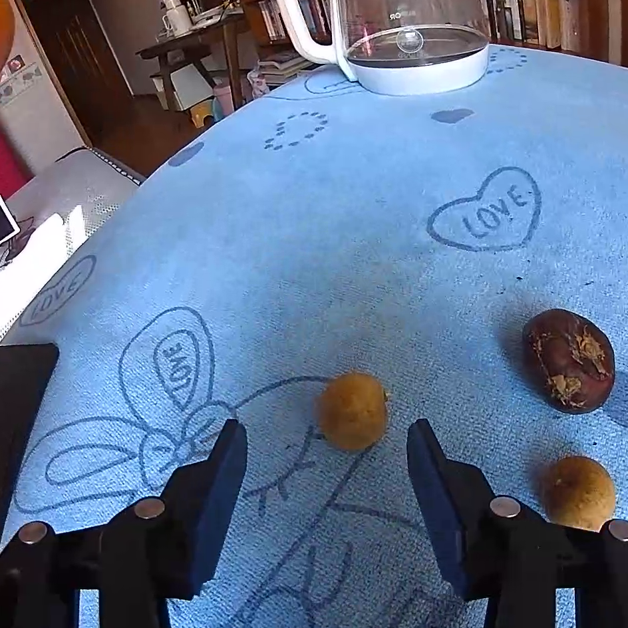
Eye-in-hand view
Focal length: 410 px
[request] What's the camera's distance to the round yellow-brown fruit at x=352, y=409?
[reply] ~13.7 cm
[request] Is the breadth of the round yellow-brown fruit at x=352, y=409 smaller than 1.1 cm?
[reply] No
